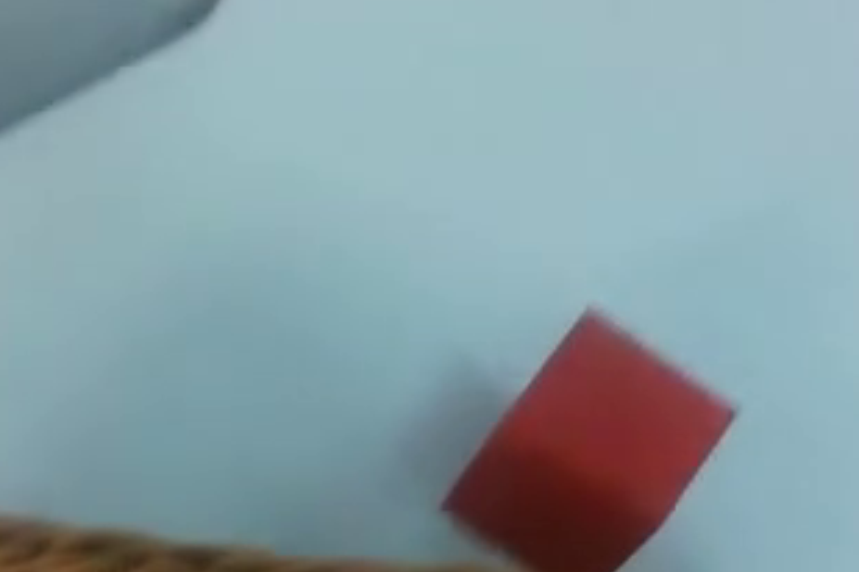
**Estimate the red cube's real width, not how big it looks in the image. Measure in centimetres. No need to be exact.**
5 cm

